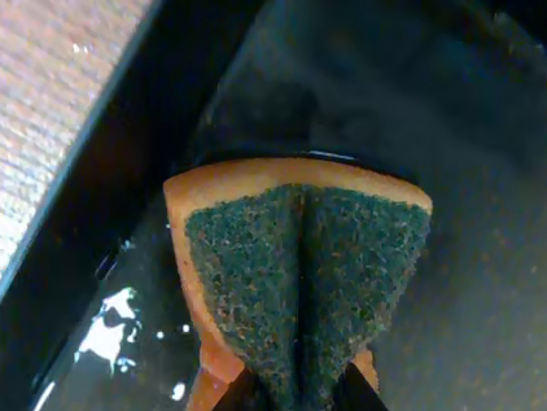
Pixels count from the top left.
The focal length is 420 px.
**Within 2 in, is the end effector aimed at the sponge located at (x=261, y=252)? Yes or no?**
yes

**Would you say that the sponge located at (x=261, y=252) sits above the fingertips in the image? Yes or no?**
yes

